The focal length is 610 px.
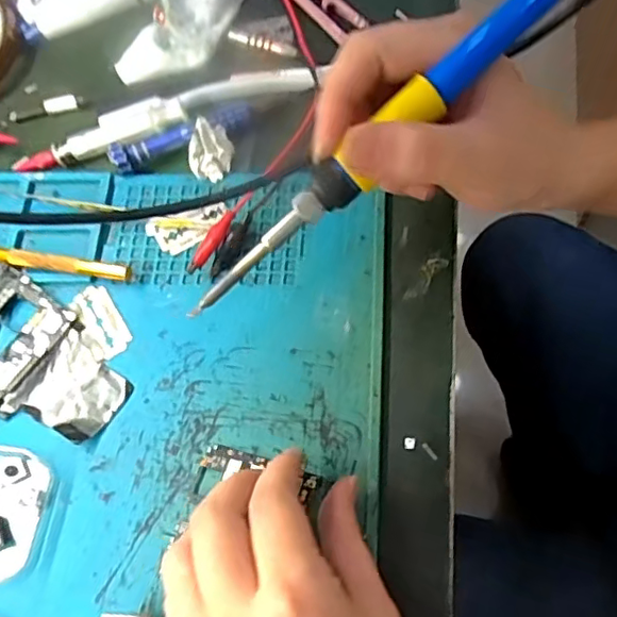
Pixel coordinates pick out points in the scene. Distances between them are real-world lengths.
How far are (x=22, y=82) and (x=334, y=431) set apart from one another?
30.4 cm

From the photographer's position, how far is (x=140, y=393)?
12.80 inches

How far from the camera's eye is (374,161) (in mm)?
229

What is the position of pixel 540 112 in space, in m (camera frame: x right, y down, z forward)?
(0.105, -0.086, 0.269)

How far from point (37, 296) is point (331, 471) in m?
0.187

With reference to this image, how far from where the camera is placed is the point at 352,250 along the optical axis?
33.7 cm

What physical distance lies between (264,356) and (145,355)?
0.063 m

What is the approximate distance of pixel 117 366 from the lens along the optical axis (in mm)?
332

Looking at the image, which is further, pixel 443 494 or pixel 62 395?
pixel 62 395

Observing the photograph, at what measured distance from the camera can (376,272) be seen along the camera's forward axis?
0.327 m

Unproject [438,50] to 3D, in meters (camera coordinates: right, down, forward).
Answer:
(0.053, -0.099, 0.243)

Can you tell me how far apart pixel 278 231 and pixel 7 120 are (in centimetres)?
24.3

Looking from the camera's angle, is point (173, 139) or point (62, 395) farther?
point (173, 139)

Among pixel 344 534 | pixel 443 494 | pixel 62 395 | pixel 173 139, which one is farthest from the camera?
pixel 173 139

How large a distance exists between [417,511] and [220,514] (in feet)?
0.325

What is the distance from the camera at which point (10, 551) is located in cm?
30.2

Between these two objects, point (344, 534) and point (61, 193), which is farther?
point (61, 193)

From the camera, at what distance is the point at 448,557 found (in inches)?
10.75

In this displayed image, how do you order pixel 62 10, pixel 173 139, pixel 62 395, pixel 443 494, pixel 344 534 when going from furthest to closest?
pixel 62 10 → pixel 173 139 → pixel 62 395 → pixel 443 494 → pixel 344 534

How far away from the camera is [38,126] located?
0.403 metres

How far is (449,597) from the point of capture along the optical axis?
265 millimetres

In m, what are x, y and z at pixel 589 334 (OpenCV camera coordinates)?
(0.255, 0.024, 0.524)

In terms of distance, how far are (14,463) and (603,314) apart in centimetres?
46.7
